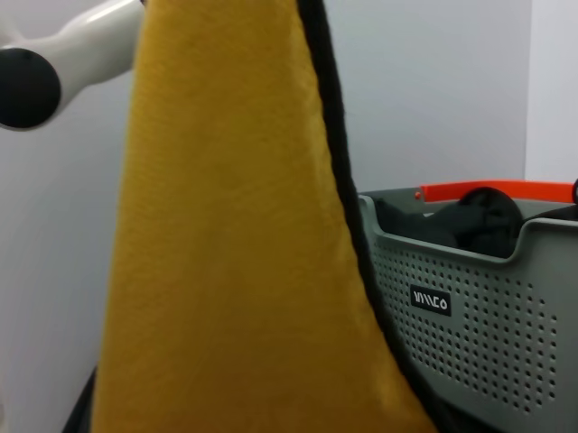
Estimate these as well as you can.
In this image, the depth of the light grey perforated storage box at (478, 315) is roughly four hundred seventy-four millimetres.
As far as I can tell, the orange-red bar at (533, 190) is seven hundred seventeen millimetres from the camera.
The camera sees the spot at pixel (41, 52) at a depth of four hundred millimetres.
From where the picture was taken, the spot at pixel (453, 66) is about eight hundred twenty-two millimetres away.
Comparing the spot at pixel (465, 132) and the spot at pixel (477, 248), the smaller distance from the camera belongs to the spot at pixel (477, 248).
